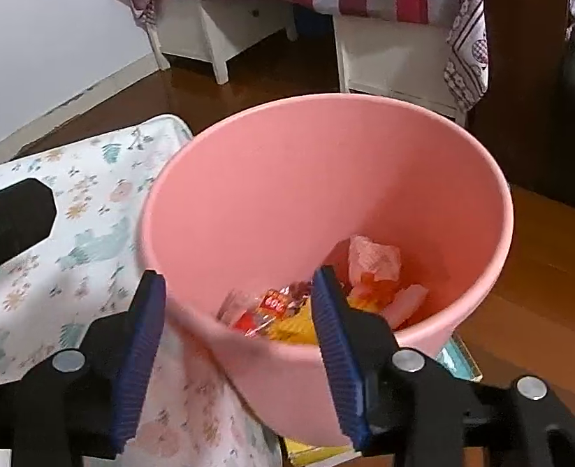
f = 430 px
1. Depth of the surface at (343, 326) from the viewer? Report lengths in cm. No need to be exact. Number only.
10
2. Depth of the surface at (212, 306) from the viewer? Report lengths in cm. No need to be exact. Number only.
32
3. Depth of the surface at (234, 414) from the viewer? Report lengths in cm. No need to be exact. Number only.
31
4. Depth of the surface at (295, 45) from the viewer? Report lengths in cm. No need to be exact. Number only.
165
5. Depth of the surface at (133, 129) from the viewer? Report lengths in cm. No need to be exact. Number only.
38
